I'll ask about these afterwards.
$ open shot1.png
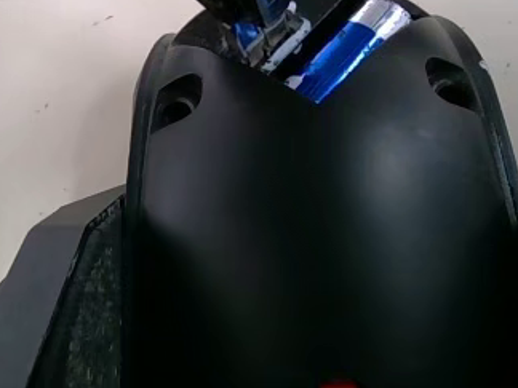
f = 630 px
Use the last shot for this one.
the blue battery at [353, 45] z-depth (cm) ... 9.8
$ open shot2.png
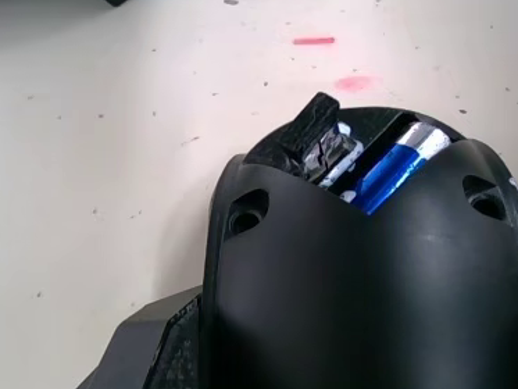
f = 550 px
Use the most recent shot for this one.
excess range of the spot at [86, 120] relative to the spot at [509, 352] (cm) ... 7.4
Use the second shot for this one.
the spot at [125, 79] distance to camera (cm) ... 15.7
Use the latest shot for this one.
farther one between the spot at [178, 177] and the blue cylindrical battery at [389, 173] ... spot at [178, 177]
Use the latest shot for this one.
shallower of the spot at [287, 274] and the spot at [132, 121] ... spot at [287, 274]
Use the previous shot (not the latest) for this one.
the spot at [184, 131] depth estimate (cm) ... 9.2
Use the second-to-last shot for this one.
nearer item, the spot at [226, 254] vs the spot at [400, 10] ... spot at [226, 254]
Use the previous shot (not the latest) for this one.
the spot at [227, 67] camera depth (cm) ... 9.8
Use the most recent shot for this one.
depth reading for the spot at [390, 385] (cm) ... 7.3
